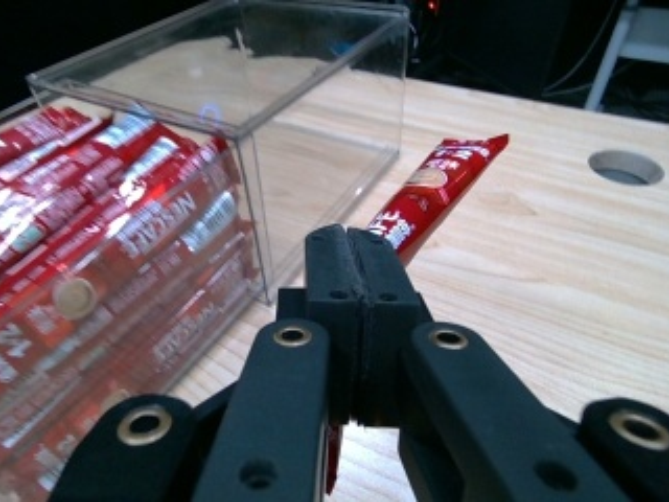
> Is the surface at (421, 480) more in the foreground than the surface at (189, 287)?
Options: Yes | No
Yes
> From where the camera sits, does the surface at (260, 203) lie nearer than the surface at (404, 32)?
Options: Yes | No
Yes
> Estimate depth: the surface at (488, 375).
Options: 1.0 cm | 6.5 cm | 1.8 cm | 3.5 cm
6.5 cm
